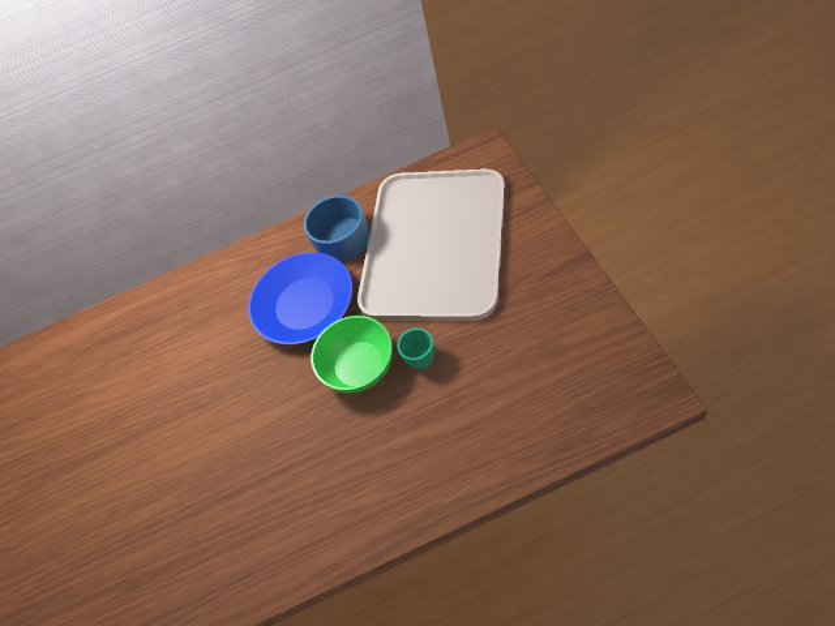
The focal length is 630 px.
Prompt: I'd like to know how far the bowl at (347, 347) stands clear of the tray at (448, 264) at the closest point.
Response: ~1 inch

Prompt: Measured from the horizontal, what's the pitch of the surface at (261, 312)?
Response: ~33 deg

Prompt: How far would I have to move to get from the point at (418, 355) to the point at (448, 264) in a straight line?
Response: ~6 inches

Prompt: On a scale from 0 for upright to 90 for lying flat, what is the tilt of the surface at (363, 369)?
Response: ~90 deg

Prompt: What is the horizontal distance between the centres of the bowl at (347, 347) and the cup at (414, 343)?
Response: ~3 inches

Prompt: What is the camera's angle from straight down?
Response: ~33 deg

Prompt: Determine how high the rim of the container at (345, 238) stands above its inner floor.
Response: ~2 inches

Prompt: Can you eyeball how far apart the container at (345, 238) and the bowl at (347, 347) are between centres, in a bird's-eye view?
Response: ~9 inches

